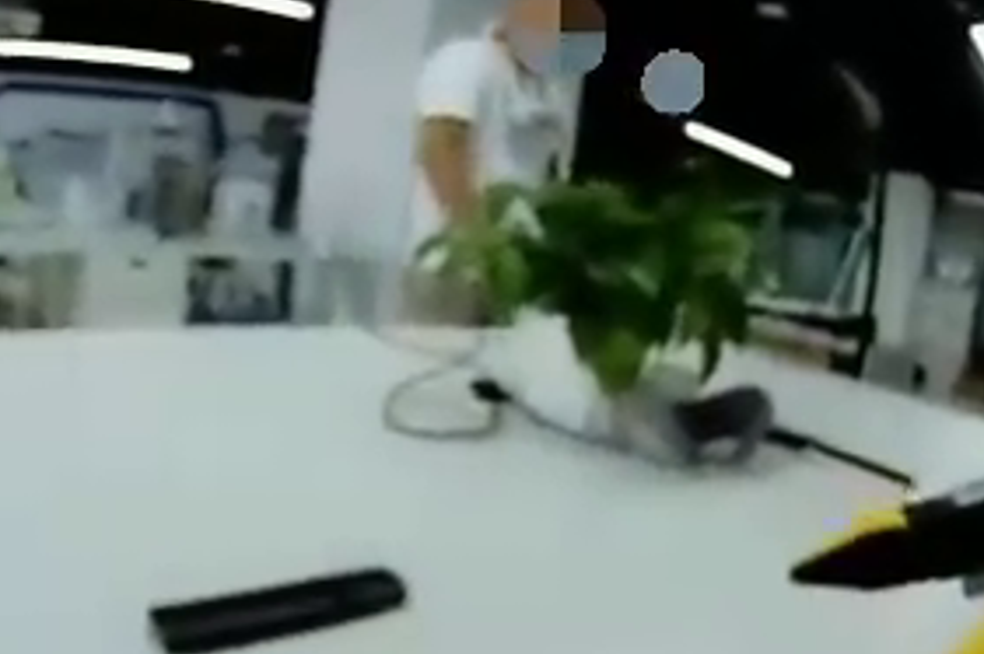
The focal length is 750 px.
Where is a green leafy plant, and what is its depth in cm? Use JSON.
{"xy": [649, 271], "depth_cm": 69.6}
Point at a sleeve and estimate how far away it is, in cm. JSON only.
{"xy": [453, 68], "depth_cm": 160.9}
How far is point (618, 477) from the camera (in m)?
0.712
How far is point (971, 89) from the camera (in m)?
3.193
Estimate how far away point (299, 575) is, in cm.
44.6
